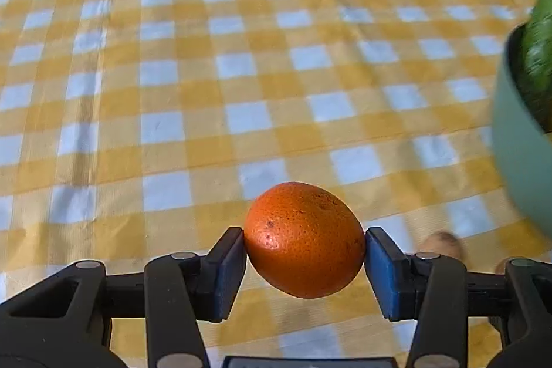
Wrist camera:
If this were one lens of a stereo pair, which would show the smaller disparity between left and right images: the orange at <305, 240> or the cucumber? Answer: the cucumber
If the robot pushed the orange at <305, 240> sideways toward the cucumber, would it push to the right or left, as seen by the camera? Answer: right
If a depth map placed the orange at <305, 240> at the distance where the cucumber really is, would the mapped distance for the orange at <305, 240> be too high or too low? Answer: too high
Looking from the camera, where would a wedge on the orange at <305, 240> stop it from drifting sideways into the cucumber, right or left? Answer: right
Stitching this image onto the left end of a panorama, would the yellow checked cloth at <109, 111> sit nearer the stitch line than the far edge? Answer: no
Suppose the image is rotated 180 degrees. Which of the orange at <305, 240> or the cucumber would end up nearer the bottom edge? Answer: the cucumber
